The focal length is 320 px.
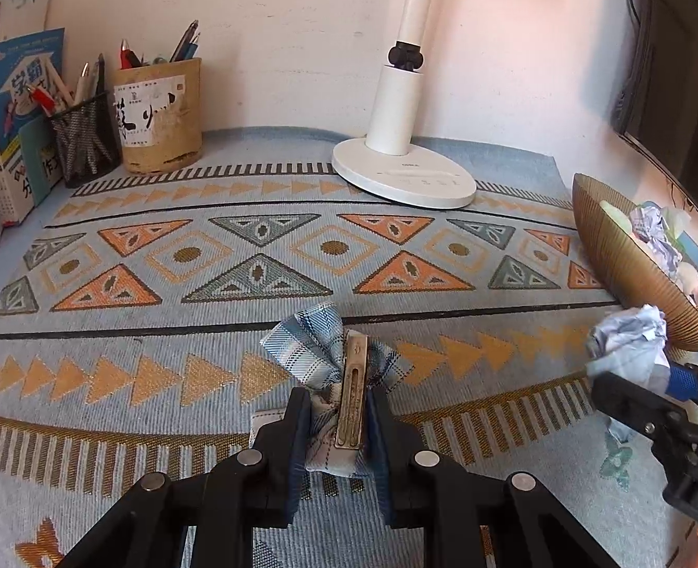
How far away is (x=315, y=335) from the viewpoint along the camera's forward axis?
141mm

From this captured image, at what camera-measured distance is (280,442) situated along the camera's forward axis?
0.083 metres

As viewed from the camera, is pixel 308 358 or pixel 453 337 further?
pixel 453 337

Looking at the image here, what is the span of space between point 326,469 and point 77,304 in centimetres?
18.0

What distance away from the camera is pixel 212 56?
0.929ft

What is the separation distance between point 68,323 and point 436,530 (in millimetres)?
209

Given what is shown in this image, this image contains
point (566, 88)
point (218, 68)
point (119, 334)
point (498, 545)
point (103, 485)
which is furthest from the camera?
point (566, 88)

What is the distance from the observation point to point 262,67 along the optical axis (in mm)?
311

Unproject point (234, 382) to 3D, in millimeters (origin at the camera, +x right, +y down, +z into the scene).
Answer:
(-53, 45, 136)

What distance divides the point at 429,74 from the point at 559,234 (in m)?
0.261

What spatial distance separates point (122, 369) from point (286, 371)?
8.6 cm

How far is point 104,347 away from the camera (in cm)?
13.3

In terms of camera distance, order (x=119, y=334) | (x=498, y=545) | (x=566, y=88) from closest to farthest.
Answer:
1. (x=498, y=545)
2. (x=119, y=334)
3. (x=566, y=88)

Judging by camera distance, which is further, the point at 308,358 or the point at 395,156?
the point at 395,156

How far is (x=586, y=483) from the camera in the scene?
113 millimetres

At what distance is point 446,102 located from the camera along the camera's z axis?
38.2 centimetres

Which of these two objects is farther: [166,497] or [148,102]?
[148,102]

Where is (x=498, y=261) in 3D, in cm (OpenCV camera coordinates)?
(12.4, -2.0, 24.7)

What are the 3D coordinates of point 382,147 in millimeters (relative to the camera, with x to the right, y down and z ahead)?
(38, -153, 334)

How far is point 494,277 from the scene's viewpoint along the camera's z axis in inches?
9.01

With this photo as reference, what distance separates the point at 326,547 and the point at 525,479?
3.05 inches

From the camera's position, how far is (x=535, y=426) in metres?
0.138

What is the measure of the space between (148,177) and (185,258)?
6.52 inches
